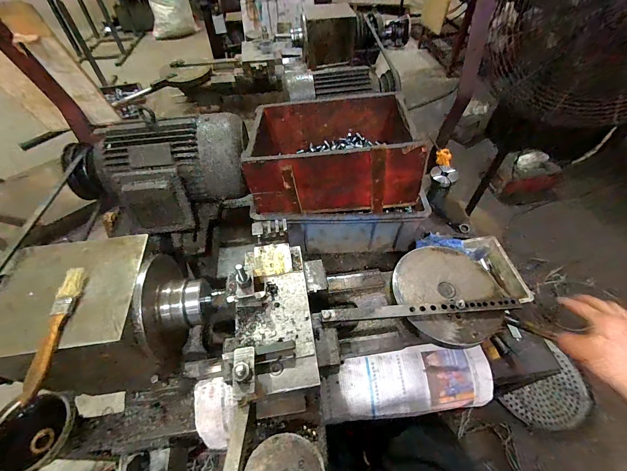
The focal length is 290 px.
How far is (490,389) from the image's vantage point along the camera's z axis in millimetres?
542

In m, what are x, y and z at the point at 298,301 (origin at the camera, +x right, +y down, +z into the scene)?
(-0.023, 0.103, 0.460)

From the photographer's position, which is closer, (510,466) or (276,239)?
(276,239)

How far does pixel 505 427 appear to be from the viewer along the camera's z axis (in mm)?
1110

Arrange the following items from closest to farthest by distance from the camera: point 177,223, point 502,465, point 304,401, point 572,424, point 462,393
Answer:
point 304,401
point 462,393
point 177,223
point 502,465
point 572,424

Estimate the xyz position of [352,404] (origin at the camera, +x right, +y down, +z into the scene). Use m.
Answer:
(0.070, 0.303, 0.529)

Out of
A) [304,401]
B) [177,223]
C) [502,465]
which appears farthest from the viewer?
[502,465]

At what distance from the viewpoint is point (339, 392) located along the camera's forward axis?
0.53 m

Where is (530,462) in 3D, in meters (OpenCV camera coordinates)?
(0.765, 0.798, 1.039)

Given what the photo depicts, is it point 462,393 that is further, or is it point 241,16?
point 241,16

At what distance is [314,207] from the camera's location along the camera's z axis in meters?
0.65

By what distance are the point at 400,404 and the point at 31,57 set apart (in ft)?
3.32

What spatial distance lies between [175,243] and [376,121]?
56.7 centimetres

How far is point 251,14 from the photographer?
230.2 cm

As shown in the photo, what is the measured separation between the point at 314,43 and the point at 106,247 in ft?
3.26

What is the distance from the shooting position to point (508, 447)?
1.07 metres

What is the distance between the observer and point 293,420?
0.41 metres

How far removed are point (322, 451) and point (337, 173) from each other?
0.46 metres

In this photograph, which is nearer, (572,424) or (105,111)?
(105,111)

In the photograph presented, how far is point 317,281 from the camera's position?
541 millimetres

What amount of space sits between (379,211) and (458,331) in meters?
0.28

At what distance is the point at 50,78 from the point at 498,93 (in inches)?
97.63

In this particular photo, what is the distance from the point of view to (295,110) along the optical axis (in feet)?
2.38
